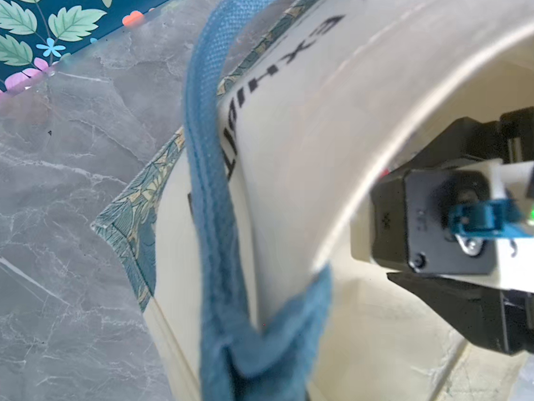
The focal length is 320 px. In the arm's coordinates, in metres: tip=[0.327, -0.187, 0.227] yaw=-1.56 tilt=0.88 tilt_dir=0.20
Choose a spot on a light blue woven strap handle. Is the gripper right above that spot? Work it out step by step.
Light blue woven strap handle: pixel (256, 367)
Where the gripper would land: (328, 318)
Offset right in the image ≈ 0.002 m
Offset up in the image ≈ -0.001 m
Image right, in the arm's axes = (cos(yaw), sin(yaw)) = (cos(-1.56), sin(-1.56)) = (0.011, -1.000)
Image up, in the arm's axes = (-sin(yaw), cos(yaw)) = (1.000, 0.011)
Move = offset right × image right + offset up × image up = 0.002 × (0.011, -1.000) + (-0.001) × (1.000, 0.011) = (-0.001, -0.002) m
New position = tip + move = (0.327, -0.187) + (-0.001, -0.002) = (0.326, -0.189) m
Distance to move = √((-0.001)² + (-0.002)²) = 0.002 m
Lined up (within 0.02 m)? 0.002 < 0.02, so yes
